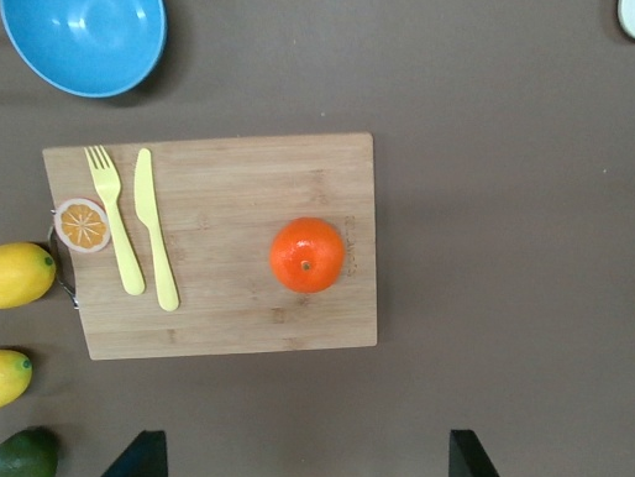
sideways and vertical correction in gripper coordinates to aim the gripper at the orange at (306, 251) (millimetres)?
22 left and 44 up
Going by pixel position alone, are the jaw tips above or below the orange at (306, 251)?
below
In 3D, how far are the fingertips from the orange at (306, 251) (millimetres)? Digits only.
301
